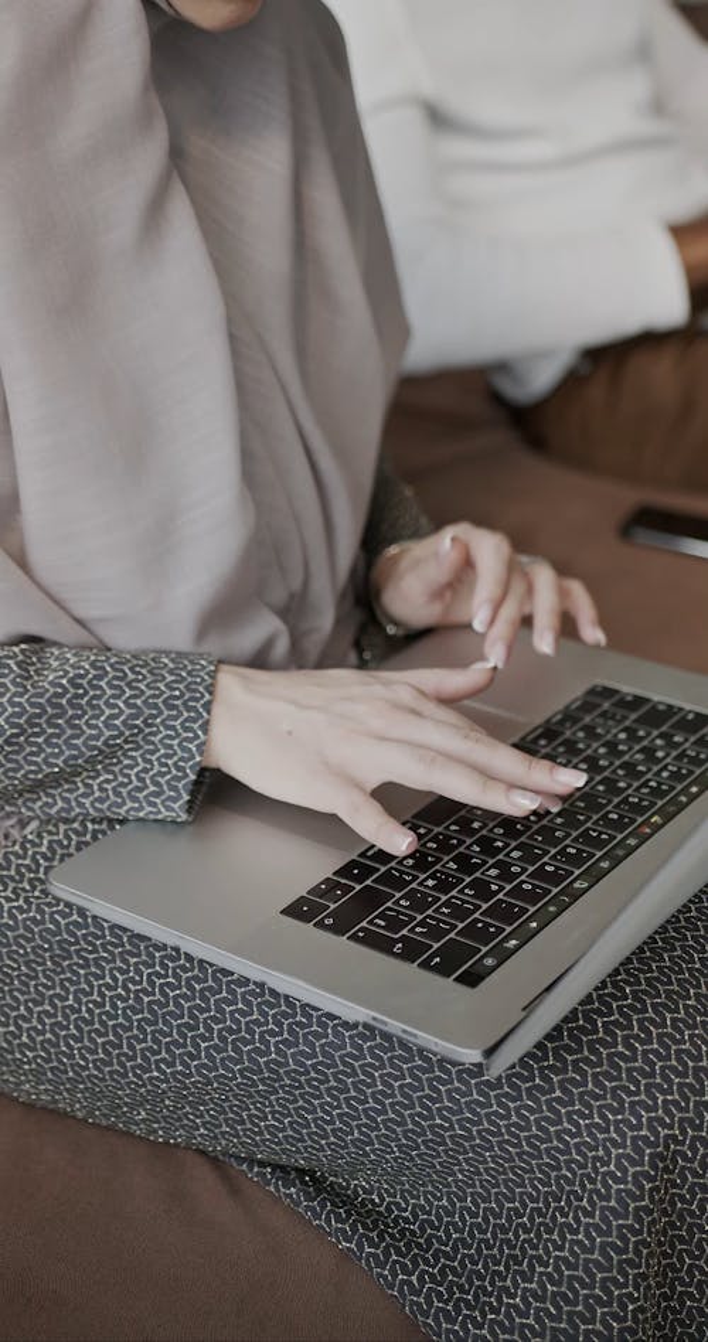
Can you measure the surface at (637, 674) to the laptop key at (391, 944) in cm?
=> Around 28 cm.
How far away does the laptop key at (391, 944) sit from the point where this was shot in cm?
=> About 103 cm.
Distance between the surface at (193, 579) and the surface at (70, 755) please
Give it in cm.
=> Close to 12 cm.
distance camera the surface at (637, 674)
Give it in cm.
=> It's roughly 125 cm from the lens.
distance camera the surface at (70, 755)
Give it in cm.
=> 115 cm, roughly.
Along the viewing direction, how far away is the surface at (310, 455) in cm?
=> About 132 cm.
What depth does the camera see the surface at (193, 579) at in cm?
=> The surface at (193, 579) sits about 121 cm away.
